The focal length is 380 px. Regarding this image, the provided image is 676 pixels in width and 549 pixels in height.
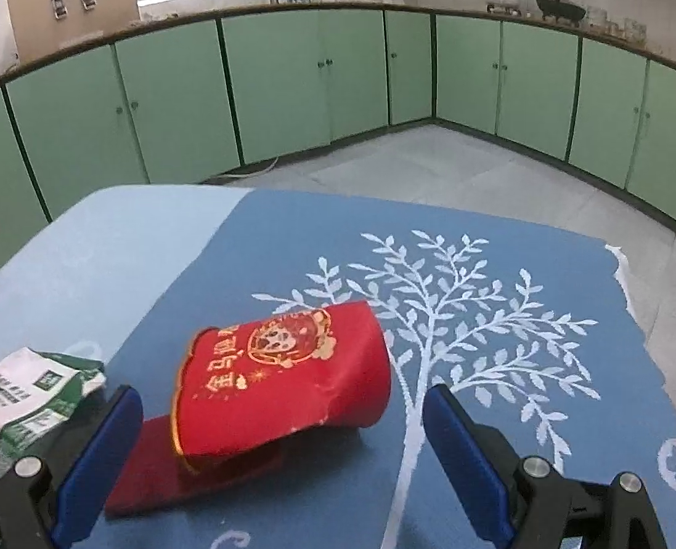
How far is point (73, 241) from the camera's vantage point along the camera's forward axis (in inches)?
11.46

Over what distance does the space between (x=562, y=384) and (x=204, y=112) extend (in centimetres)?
151.6

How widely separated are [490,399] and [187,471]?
139mm

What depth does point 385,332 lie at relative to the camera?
19.9 centimetres

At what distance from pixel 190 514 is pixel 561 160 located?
210.8 cm

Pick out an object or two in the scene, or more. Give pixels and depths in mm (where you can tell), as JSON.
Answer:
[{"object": "flat dark red card", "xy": [184, 472]}, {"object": "crushed red paper cup", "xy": [283, 386], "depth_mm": 121}, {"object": "tabletop", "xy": [135, 256], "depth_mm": 264}]

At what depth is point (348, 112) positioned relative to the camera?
1787mm

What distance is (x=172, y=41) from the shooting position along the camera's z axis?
43.74 inches

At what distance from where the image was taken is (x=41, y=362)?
5.90 inches

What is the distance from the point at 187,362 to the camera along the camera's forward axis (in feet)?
0.463

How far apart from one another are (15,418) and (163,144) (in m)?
1.428

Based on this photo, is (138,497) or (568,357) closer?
(138,497)

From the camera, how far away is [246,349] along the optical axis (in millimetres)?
145

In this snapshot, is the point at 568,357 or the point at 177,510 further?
the point at 568,357

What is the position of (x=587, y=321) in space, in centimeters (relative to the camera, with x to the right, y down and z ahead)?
(15.9, 2.7, 19.9)

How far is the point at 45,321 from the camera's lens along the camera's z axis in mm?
207

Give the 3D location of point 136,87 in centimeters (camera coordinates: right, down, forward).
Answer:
(-70.9, -70.2, 111.6)

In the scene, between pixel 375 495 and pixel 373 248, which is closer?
pixel 375 495
